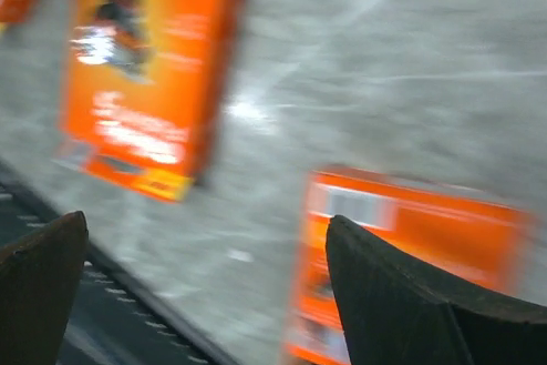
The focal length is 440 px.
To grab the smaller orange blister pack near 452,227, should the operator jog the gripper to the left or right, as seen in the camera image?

right

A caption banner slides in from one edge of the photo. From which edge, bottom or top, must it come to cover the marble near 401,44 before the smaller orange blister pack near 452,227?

top

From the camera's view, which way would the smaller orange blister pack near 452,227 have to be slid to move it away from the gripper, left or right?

right

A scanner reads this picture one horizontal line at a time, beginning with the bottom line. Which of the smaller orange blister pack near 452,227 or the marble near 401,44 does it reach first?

the smaller orange blister pack

